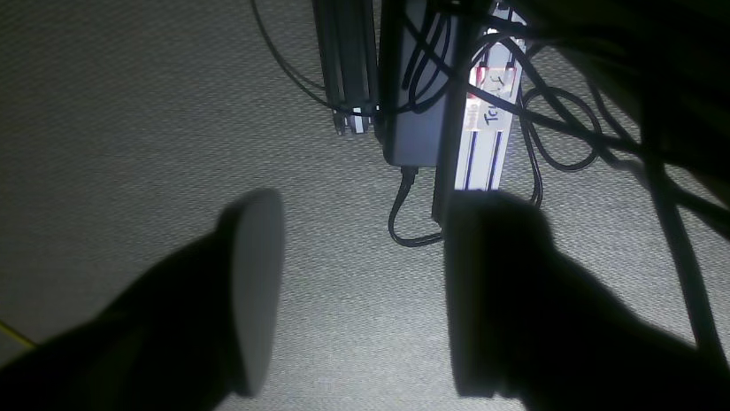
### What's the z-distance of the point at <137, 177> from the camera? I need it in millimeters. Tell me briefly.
Approximately 704mm.

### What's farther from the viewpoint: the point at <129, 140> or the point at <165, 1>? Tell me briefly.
The point at <129, 140>, I'd say.

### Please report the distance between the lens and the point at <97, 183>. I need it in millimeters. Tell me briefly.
Close to 712mm.

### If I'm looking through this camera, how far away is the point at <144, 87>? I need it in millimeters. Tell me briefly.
634mm from the camera.

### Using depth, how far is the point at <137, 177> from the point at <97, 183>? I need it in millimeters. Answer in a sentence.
My estimate is 62mm.

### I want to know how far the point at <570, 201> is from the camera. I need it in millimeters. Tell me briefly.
Depth: 699mm.

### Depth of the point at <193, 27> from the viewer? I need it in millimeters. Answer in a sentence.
It's 595mm away.

